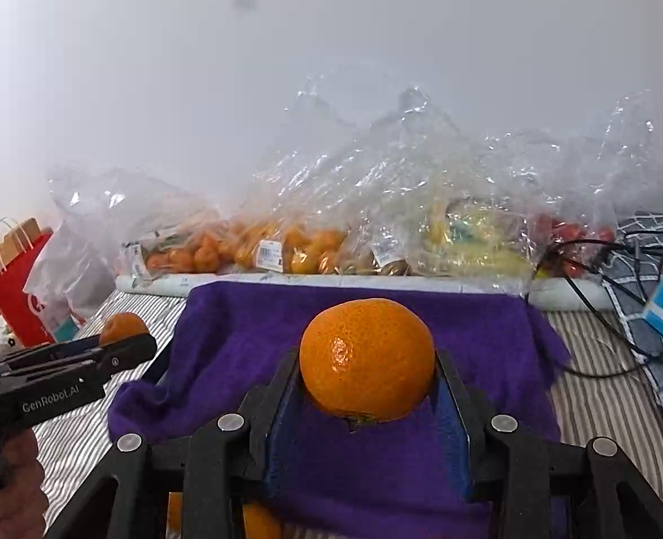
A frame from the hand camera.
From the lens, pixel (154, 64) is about 437 mm away.
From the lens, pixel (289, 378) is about 98 mm away.
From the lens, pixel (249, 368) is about 319 mm away.
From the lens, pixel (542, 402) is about 186 mm away.
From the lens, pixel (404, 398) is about 93 mm away.
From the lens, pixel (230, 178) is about 518 mm away.
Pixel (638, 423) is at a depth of 168 mm.
